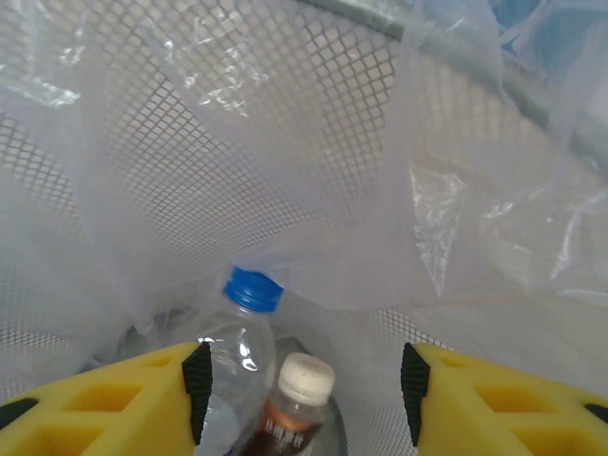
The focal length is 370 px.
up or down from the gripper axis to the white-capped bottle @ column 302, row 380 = down
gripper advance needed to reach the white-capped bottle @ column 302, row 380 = 0.082 meters
